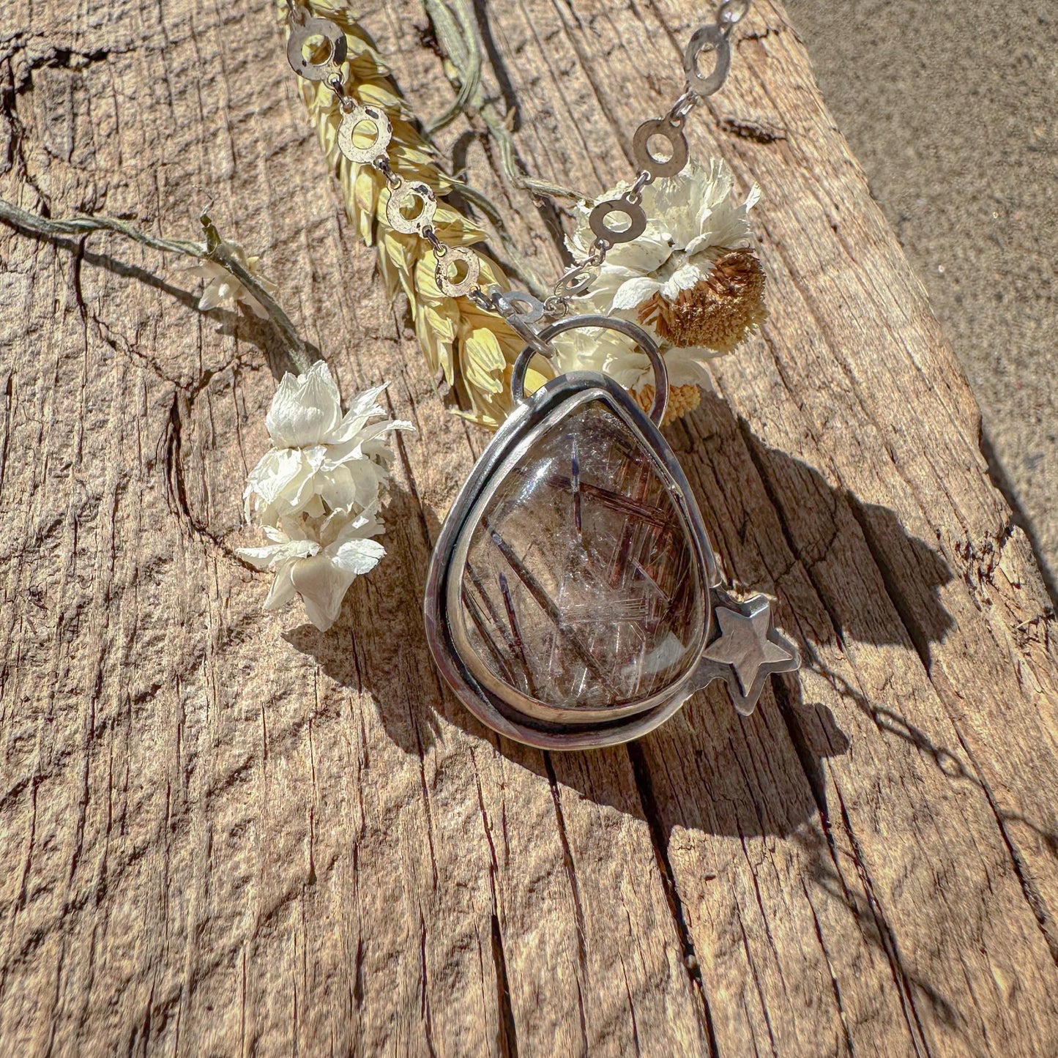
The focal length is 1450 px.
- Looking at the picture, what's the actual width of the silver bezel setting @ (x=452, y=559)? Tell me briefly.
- Around 2.5 centimetres across.
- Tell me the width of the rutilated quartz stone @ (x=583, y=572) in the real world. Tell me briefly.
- I'd put it at 2.0 centimetres.
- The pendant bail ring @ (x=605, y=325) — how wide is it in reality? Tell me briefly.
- Something like 1.3 centimetres.
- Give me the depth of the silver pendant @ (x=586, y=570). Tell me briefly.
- The depth is 12.7 centimetres.
